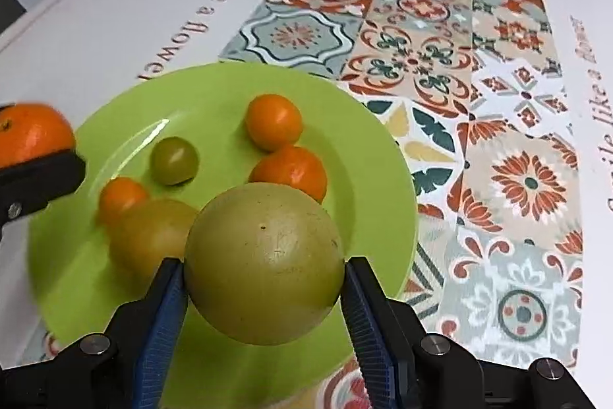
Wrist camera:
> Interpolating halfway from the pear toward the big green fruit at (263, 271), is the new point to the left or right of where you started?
right
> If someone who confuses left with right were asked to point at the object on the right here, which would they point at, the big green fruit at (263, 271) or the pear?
the pear
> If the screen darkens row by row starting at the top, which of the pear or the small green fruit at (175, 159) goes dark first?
the small green fruit
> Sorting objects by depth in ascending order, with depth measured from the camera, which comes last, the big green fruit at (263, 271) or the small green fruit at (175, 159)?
the small green fruit
